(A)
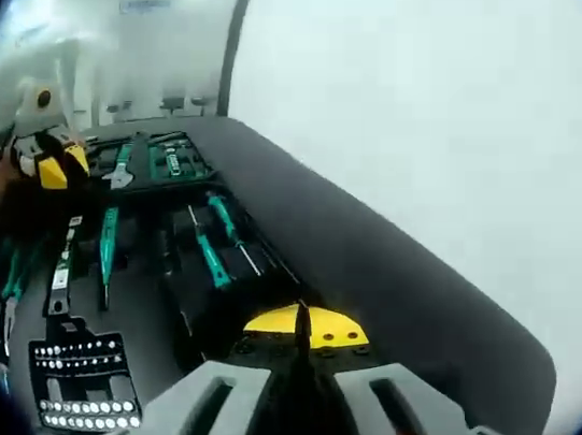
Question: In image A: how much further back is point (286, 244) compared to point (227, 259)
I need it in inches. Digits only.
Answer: 1.4

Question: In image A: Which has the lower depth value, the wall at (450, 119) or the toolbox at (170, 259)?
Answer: toolbox

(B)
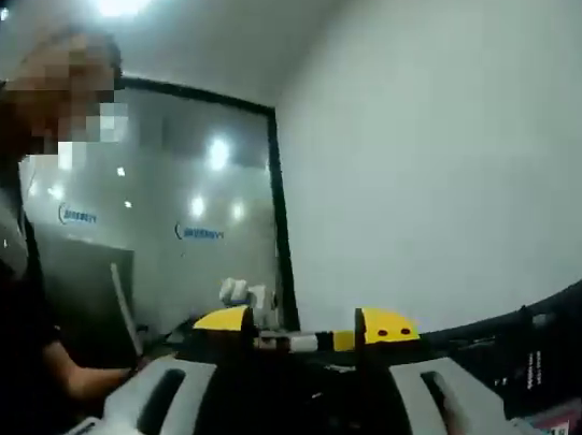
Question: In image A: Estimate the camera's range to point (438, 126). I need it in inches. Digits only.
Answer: 8.9

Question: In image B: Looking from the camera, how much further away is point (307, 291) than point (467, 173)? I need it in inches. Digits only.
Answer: 22.0

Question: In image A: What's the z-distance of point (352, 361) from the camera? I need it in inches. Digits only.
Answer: 2.5

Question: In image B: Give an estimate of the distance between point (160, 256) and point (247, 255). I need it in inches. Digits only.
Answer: 17.0

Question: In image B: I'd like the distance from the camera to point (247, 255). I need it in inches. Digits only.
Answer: 43.9

